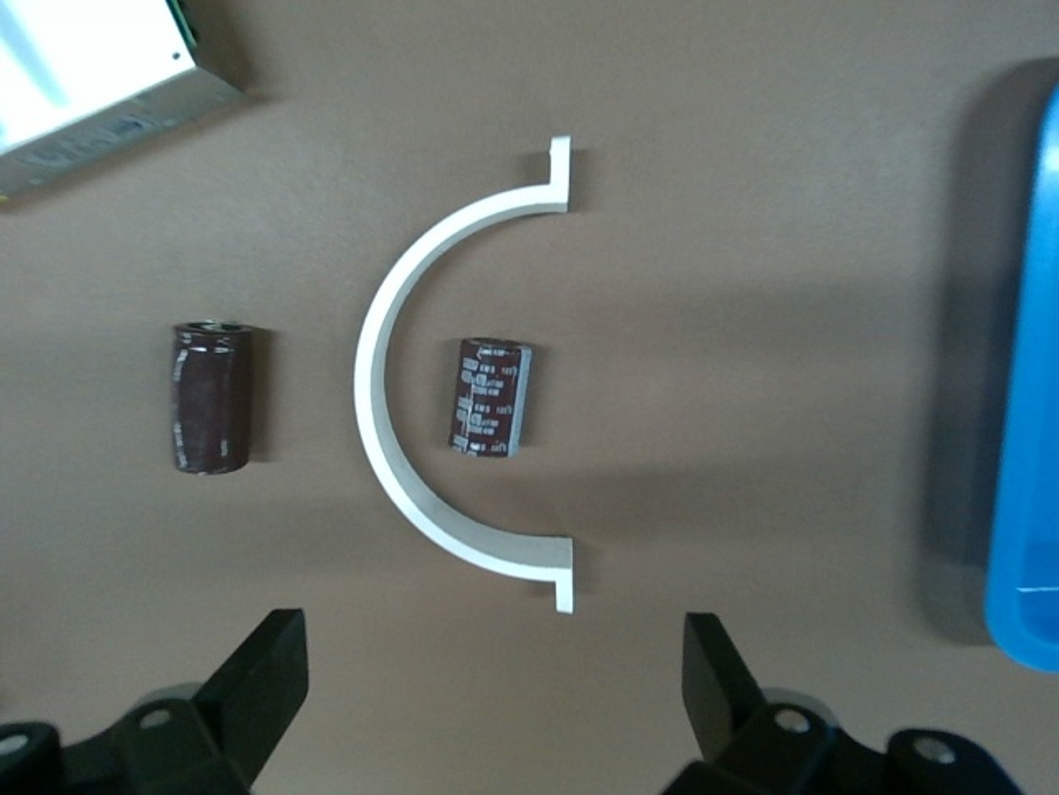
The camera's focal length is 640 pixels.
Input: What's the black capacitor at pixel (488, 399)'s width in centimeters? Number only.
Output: 2.9
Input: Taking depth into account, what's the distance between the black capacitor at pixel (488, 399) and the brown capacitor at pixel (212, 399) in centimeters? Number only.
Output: 11.5
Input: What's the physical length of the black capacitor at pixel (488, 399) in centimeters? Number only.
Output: 4.8
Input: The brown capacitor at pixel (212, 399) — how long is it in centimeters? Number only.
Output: 6.5
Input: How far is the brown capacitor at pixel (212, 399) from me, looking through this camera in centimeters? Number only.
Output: 26.5
